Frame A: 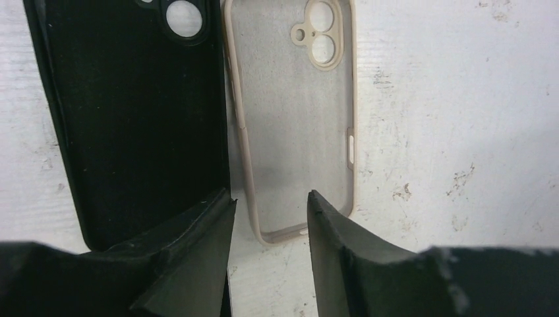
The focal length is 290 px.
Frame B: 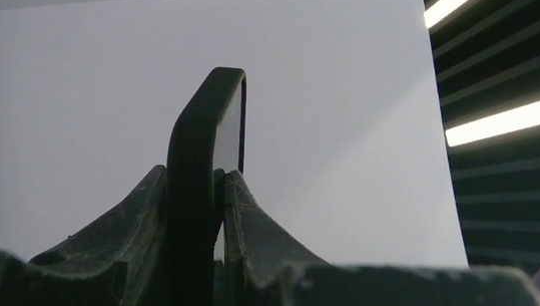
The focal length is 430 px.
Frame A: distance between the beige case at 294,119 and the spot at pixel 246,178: 47 millimeters.
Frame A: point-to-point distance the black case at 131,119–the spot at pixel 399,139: 183 millimeters.
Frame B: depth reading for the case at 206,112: 116 millimeters.
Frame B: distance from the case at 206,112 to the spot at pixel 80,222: 735 millimeters.
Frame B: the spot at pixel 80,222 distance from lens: 759 millimeters.
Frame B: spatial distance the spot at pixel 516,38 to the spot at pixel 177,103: 1855 millimeters.
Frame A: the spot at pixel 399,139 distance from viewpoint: 218 millimeters.
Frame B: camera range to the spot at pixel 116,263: 67 millimeters.
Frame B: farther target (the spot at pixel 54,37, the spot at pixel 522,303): The spot at pixel 54,37.
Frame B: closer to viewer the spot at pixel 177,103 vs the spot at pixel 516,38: The spot at pixel 177,103.
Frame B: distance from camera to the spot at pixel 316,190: 877 millimeters.
